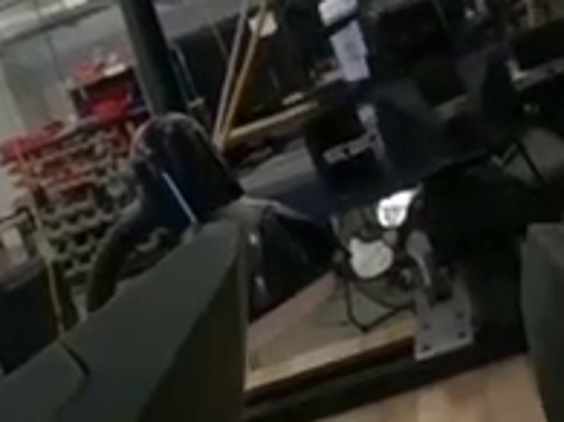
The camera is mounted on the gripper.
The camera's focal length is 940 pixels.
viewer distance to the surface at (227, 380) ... 3.6 inches.
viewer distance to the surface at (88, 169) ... 207.6 inches.
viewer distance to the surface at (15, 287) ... 157.2 inches.
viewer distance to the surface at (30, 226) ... 201.4 inches.
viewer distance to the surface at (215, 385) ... 3.3 inches.
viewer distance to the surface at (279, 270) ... 22.5 inches.
